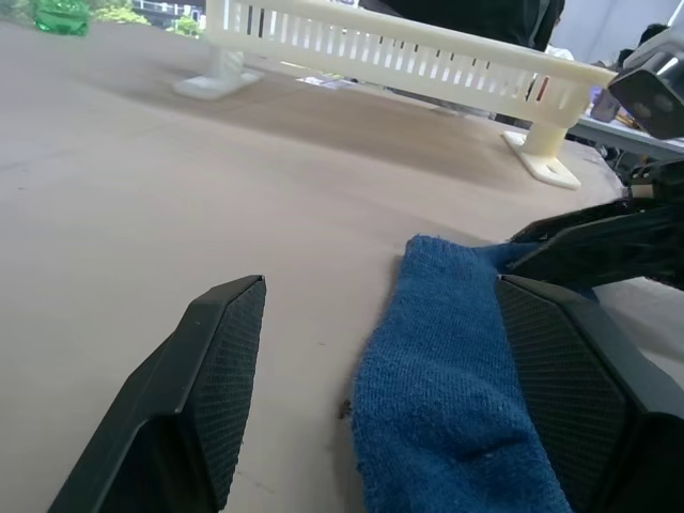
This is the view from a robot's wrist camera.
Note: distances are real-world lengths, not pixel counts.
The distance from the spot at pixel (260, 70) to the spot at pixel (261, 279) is 51 centimetres.
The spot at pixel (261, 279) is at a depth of 10 centimetres.
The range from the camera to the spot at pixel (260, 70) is 54 centimetres.
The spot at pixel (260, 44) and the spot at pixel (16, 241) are 25 centimetres apart.
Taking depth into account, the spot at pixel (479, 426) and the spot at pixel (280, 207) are 15 centimetres apart.
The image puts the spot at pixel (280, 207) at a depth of 22 centimetres.
